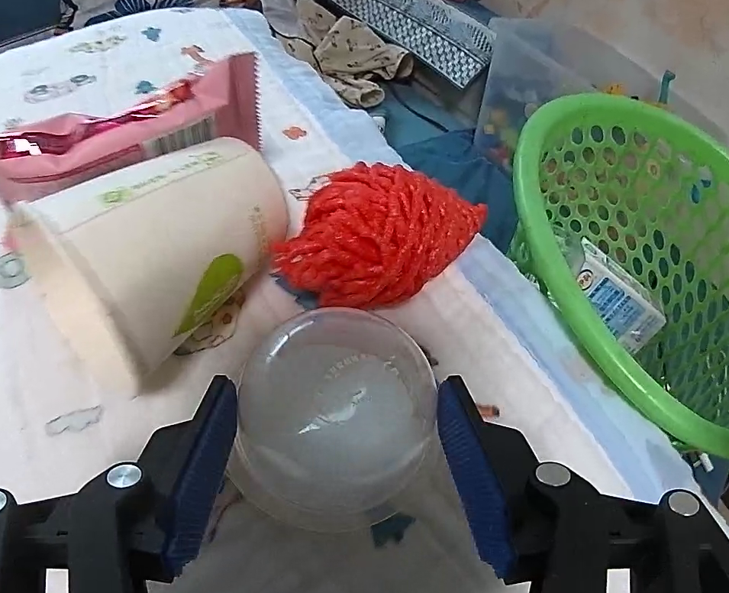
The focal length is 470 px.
- deeper object, the tipped paper cup near (153, 253) vs the pink wrapper near (122, 131): The pink wrapper.
- point-to-point distance the surface at (694, 459)–the pink wrapper near (122, 131): 28 cm.
- closest to lens, the surface at (265, 304) or the surface at (591, 213): The surface at (265, 304).
